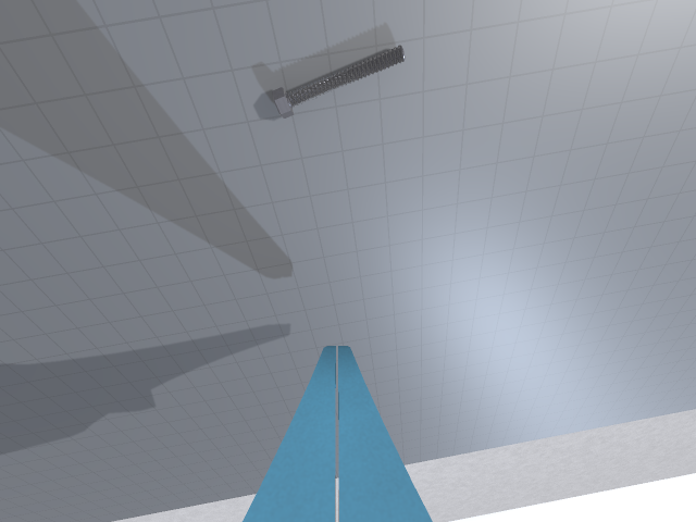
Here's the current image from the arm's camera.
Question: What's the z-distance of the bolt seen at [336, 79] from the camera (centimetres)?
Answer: 6.1 centimetres

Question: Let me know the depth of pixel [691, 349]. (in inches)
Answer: 5.6 inches

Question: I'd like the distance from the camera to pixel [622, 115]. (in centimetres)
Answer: 7.6 centimetres

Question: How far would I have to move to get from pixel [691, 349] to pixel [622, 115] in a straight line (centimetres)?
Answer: 13.5 centimetres

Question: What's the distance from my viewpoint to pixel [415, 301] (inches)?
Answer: 4.1 inches

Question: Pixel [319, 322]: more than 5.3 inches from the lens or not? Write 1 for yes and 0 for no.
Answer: 0

